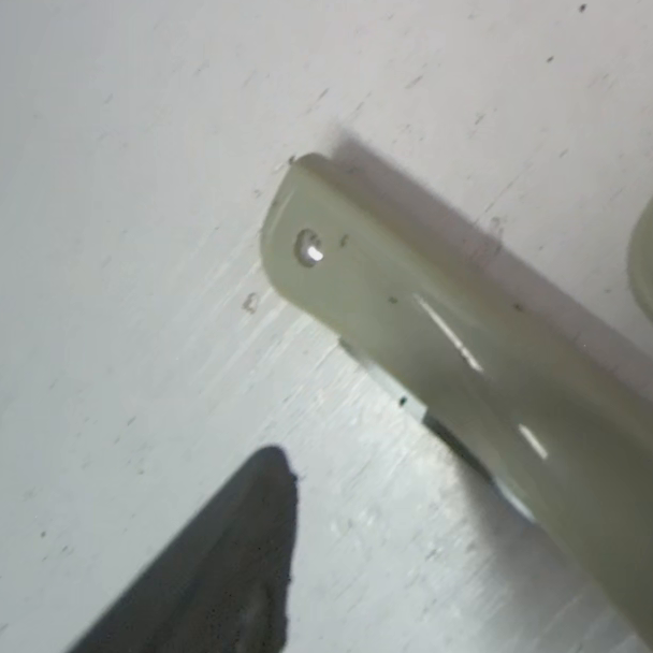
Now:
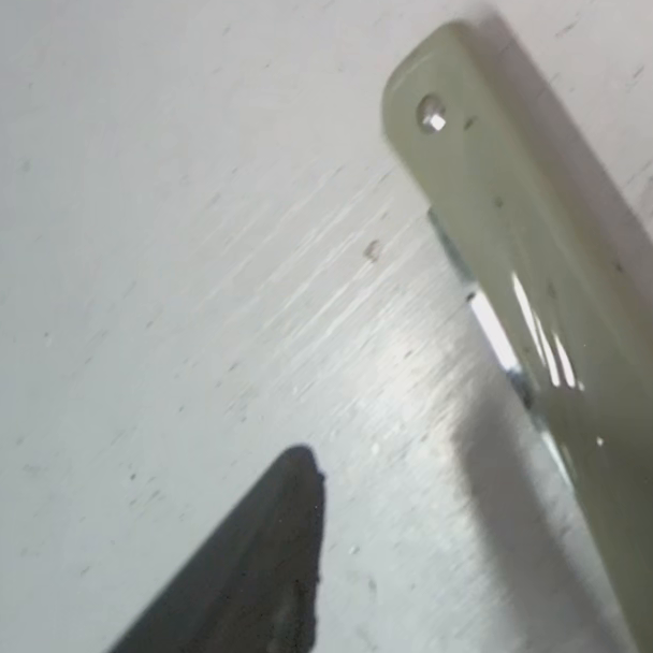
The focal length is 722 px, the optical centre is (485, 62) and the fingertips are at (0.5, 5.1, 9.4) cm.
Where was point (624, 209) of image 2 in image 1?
[493, 246]
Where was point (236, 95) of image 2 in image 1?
[121, 160]
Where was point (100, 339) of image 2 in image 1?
[7, 404]
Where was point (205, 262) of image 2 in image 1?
[100, 323]
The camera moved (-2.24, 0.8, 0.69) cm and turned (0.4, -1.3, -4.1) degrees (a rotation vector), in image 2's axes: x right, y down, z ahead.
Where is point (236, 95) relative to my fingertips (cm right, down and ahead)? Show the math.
In image 1: (121, 160)
Lens distortion: small
With the camera's turn undone = (121, 160) rotated by (-0.4, 1.3, 4.1) degrees = (135, 139)
Parallax in x = 135 - 236 = -101 px
Pixels from centre = 135 - 485 = -350 px
Depth = (focal length * move right - pixels from centre * move ahead) / parallax = (722 * (-2.24) - (-350) * 0.69) / (-101) = (-1617.28 - (-241.5)) / (-101) = -1375.78 / (-101) = 13.6 cm
Right of the camera = (x - centre x) * depth / focal length = (236 - 485) * 13.6 / 722 = -4.7 cm
Down from the camera = (y - centre y) * depth / focal length = (95 - 62) * 13.6 / 722 = 0.6 cm
From the fingertips = (right, down, depth) - fingertips = (-4.7, 0.6, 13.6) - (0.5, 5.1, 9.4) = (-5.2, -4.5, 4.2) cm
Between the fingers? no
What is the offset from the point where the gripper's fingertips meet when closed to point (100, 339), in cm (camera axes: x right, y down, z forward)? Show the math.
In image 1: (7, 404)
Lens distortion: small
With the camera's turn undone = (7, 404) rotated by (-0.4, 1.3, 4.1) degrees = (6, 371)
Parallax in x = 6 - 100 = -94 px
Pixels from centre = 6 - 485 = -479 px
Depth = (focal length * move right - pixels from centre * move ahead) / parallax = (722 * (-2.24) - (-479) * 0.69) / (-94) = (-1617.28 - (-330.51)) / (-94) = -1286.77 / (-94) = 13.7 cm
Right of the camera: about -7.3 cm
Down from the camera: about 4.9 cm
From the fingertips = (right, down, depth) - fingertips = (-7.3, 4.9, 13.7) - (0.5, 5.1, 9.4) = (-7.8, -0.2, 4.3) cm
Between the fingers? no
